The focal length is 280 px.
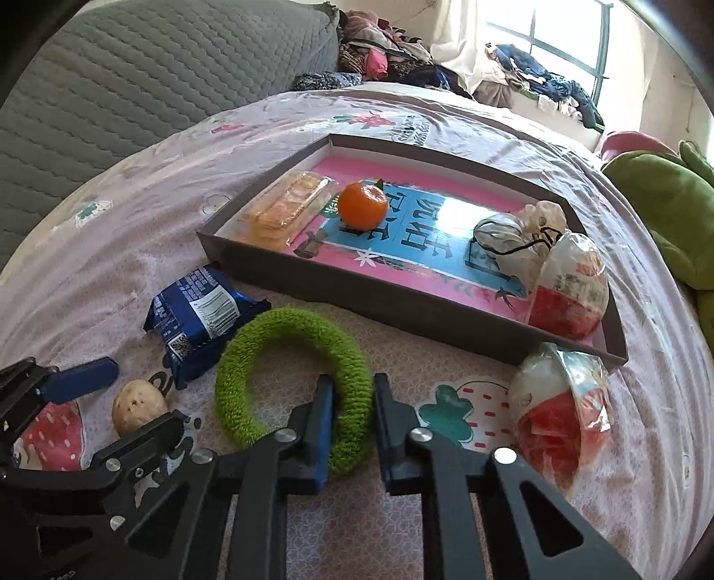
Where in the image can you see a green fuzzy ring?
(294, 383)

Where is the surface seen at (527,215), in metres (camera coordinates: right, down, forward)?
(0.143, -0.080, 0.183)

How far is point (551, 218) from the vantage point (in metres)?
0.160

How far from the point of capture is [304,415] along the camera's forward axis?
3.66 inches

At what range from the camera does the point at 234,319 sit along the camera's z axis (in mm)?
136

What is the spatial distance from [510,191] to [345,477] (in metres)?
0.319

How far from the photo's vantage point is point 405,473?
6.7 cm

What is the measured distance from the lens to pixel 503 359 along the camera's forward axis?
0.138 metres

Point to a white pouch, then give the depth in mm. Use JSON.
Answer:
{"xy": [513, 245], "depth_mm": 172}

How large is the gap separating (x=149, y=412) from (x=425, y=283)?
178 millimetres

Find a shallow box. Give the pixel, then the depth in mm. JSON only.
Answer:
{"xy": [401, 312], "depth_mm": 142}

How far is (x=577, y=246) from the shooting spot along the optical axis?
0.116 meters

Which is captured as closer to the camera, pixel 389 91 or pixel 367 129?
pixel 367 129

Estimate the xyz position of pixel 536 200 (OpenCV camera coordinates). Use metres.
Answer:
(0.213, -0.131, 0.249)

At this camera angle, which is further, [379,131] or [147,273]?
[379,131]

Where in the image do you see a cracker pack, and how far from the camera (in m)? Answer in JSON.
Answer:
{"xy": [285, 209], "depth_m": 0.182}

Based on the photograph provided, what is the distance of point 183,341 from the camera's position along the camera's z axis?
0.118 metres

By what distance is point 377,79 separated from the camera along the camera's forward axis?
117.1 centimetres

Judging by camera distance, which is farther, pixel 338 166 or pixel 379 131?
pixel 379 131

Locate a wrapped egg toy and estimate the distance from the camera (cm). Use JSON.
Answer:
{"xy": [569, 290], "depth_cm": 11.5}

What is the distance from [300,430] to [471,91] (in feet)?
7.911

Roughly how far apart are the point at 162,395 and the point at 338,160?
0.980 feet
